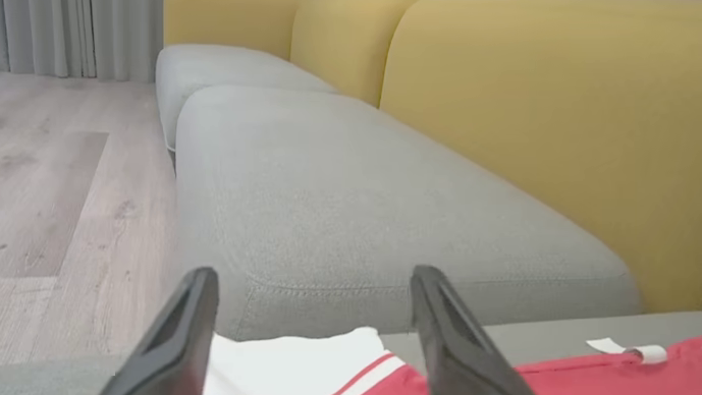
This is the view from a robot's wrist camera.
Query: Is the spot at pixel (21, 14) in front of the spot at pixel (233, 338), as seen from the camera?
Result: No
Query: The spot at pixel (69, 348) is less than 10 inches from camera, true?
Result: No
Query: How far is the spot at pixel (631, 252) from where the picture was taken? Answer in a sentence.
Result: The spot at pixel (631, 252) appears at a camera distance of 28.9 inches.
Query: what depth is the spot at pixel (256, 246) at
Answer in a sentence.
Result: The estimated depth of the spot at pixel (256, 246) from the camera is 21.1 inches.
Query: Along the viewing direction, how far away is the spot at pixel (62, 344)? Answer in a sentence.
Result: From the lens, the spot at pixel (62, 344) is about 31.9 inches away.
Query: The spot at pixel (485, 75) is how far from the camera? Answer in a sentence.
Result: The spot at pixel (485, 75) has a depth from the camera of 43.1 inches.
